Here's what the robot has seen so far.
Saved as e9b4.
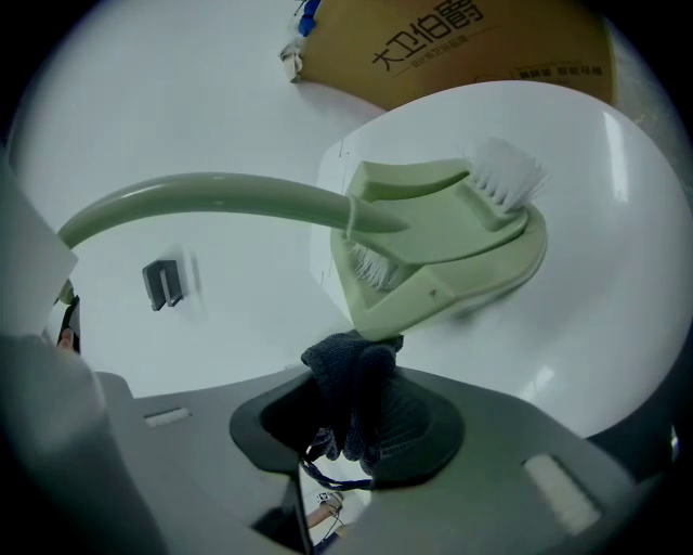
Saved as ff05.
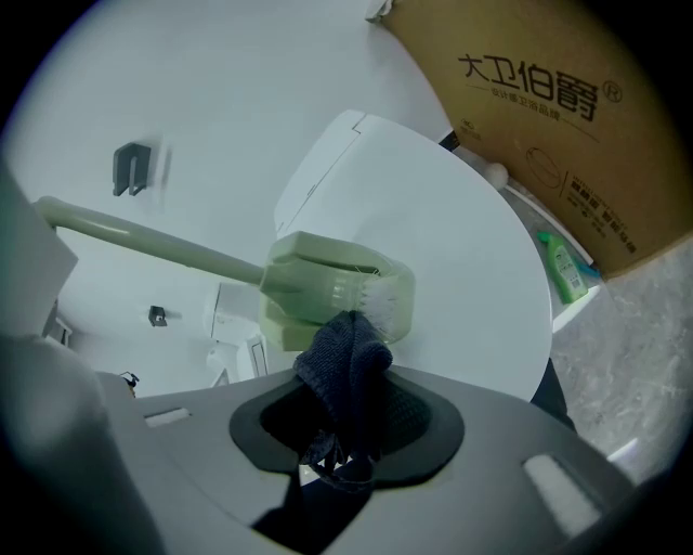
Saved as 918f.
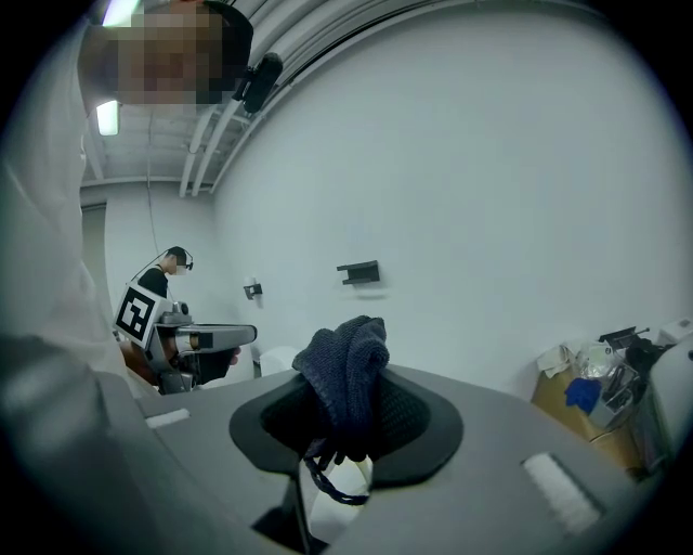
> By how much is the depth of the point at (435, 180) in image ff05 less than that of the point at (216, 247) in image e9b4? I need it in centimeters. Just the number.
35.6
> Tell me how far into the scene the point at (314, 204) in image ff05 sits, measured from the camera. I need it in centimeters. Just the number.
34.3
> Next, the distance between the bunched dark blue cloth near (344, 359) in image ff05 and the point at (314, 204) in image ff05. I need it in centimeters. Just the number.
34.4
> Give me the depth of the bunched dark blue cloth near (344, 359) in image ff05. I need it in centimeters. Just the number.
8.8
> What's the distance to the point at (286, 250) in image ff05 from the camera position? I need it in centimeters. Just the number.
13.3
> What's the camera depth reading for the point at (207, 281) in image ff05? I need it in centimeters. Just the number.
84.7
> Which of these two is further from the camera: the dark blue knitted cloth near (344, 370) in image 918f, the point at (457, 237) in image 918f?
point at (457, 237) in image 918f
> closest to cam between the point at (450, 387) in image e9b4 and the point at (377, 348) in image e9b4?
point at (450, 387) in image e9b4
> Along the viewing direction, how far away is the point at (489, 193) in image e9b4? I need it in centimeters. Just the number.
6.6
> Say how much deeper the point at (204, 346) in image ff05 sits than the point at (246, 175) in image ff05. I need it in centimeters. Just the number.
101.9
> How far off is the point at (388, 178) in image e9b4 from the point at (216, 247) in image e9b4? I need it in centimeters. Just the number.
67.6
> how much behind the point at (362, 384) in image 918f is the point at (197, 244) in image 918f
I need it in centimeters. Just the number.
162.4
